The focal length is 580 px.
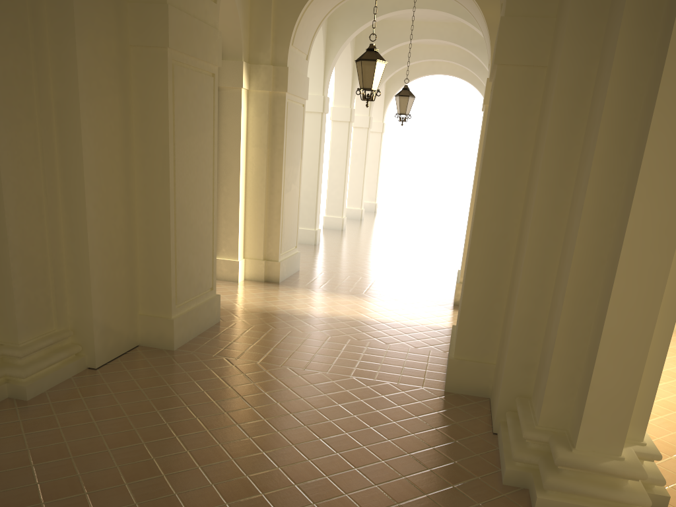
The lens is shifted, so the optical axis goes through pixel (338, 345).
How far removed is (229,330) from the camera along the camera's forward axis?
8.54m

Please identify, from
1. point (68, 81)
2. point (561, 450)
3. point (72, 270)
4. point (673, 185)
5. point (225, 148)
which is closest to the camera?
point (673, 185)

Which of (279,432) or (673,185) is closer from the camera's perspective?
(673,185)

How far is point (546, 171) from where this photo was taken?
5.11 m

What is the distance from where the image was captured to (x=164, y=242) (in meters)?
7.17

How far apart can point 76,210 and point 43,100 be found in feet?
3.59

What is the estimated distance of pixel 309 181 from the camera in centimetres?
1622

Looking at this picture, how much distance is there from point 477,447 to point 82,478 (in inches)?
139

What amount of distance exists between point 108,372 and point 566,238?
508 centimetres

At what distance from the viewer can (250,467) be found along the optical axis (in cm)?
496

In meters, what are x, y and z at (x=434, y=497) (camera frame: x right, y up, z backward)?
(0.79, -1.24, -4.74)

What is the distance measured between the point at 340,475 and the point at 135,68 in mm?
5143

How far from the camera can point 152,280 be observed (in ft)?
24.1

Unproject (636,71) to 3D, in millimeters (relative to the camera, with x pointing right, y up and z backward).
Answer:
(2115, 1945, -4102)

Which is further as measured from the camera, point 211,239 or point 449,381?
point 211,239

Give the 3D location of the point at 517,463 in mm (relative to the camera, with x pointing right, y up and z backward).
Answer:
(1561, -1028, -5035)

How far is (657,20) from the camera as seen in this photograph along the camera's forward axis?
3.99 m

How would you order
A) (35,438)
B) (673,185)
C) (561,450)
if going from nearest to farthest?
(673,185), (561,450), (35,438)

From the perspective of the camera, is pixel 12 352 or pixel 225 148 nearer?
pixel 12 352

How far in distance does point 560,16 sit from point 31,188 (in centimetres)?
533

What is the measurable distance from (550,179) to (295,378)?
354 cm

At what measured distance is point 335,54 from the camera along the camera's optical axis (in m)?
15.1

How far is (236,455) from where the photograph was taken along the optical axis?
5.14 meters
